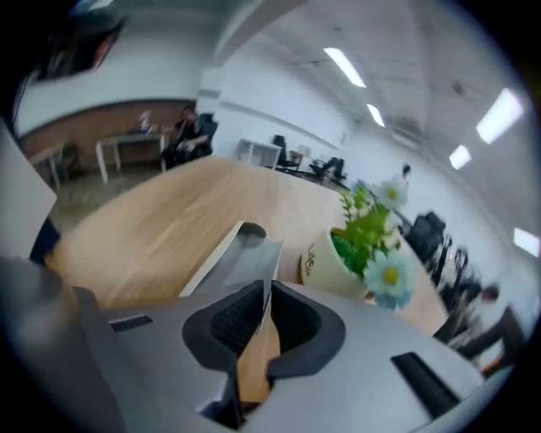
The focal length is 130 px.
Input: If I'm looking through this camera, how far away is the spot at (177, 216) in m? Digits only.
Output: 0.23
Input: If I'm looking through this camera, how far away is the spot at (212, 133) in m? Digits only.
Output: 1.87
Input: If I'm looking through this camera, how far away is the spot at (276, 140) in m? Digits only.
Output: 2.98
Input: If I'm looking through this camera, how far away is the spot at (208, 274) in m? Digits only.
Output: 0.16
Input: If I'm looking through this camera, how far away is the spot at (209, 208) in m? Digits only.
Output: 0.28
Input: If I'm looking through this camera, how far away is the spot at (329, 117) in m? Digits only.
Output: 3.16
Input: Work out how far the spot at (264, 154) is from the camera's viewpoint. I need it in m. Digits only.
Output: 3.18
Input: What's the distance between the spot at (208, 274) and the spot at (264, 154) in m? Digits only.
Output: 3.50
